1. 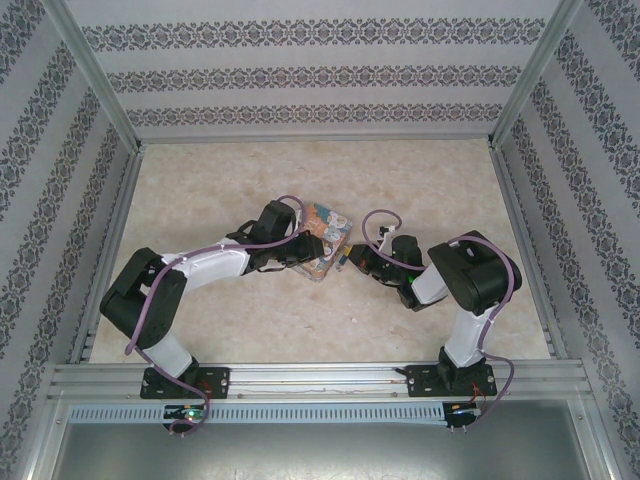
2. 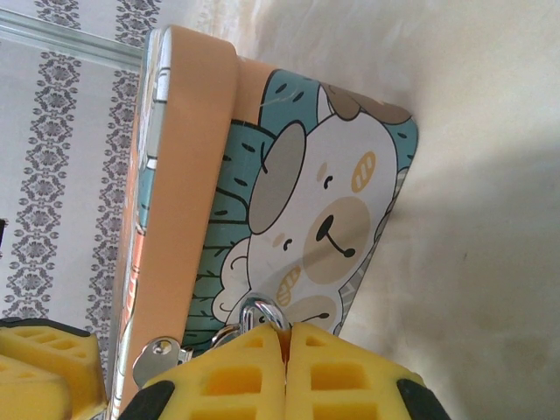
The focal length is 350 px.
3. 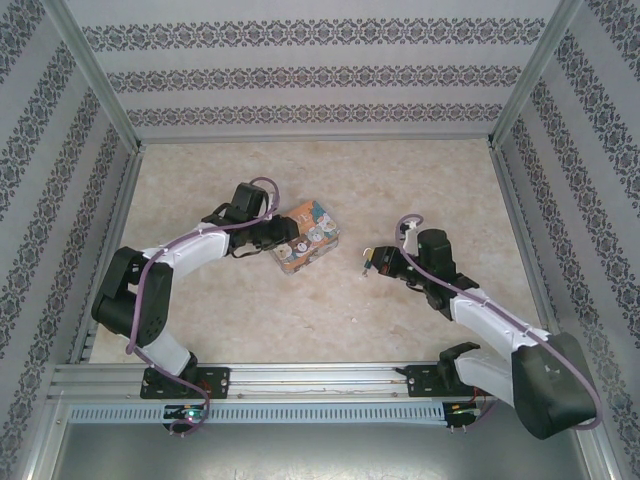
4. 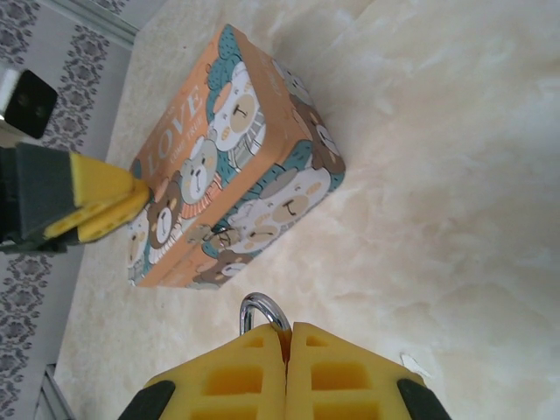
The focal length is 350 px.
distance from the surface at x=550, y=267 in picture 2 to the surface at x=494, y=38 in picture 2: 2 in
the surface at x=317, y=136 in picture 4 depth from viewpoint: 9 in
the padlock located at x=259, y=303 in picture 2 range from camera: 4 in
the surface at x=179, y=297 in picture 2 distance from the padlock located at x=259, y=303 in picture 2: 1 in
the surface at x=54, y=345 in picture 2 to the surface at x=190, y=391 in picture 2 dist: 5 in
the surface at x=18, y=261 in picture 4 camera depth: 26 in
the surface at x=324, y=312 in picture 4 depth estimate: 8 in
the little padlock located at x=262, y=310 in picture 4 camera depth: 4 in
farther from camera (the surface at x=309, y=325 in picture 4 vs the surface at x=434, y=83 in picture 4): the surface at x=434, y=83 in picture 4
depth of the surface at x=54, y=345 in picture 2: 6 in
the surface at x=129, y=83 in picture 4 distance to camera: 27 in
